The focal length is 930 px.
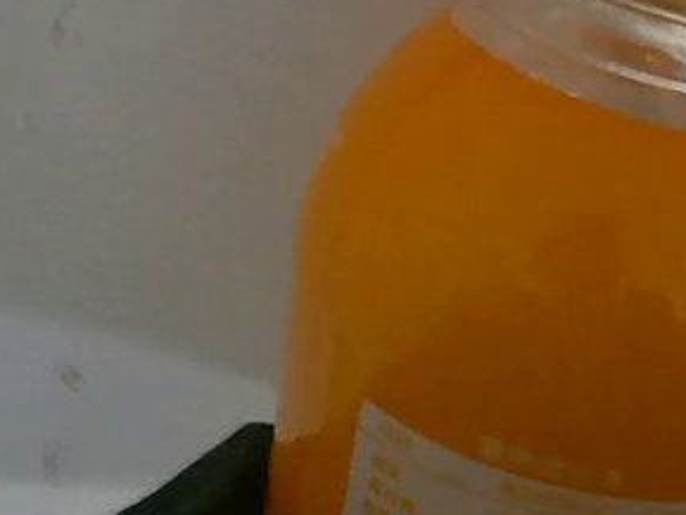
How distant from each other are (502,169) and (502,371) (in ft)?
0.065

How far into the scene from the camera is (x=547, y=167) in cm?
9.0

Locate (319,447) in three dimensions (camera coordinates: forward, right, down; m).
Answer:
(0.108, -0.003, 0.022)

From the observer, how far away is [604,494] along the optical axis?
0.301 ft

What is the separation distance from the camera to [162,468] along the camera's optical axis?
178 millimetres

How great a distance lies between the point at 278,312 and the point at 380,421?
60 mm

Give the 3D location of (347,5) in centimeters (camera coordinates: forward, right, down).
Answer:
(13.0, 0.1, -3.4)

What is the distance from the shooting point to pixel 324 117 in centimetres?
13.9

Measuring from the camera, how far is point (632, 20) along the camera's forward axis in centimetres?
9.4

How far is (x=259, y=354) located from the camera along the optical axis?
0.162 m

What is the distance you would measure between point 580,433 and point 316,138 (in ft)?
0.220

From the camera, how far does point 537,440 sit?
0.091 metres

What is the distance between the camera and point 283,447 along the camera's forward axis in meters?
0.118

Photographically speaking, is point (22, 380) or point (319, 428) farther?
point (22, 380)

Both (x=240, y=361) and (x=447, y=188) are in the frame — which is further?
(x=240, y=361)

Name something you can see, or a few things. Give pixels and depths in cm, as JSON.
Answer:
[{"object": "orange bottle", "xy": [551, 304], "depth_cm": 8.9}]

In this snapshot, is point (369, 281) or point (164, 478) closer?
point (369, 281)

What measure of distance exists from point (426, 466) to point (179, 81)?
0.070 meters
